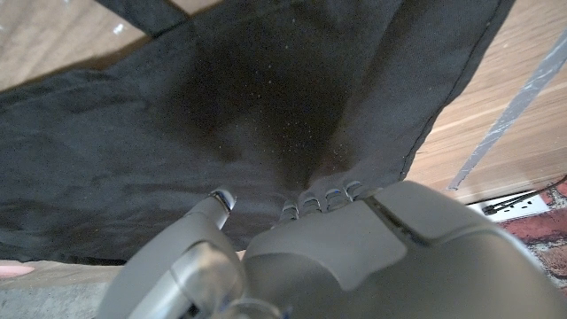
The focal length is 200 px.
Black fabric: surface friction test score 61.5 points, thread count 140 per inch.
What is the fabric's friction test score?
The black fabric's friction test score is 61.5 points.
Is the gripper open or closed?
Open
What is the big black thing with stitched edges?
A piece of fabric, possibly an apron or bag
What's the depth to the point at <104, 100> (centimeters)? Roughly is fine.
11
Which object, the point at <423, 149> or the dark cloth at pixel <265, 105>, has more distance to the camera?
point at <423, 149>
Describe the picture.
A grey robotic hand reaches over a black piece of fabric lying on a wood-grain surface, with some red brick pattern at the right edge.
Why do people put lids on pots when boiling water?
A lid traps heat, so the water boils faster and uses less energy.
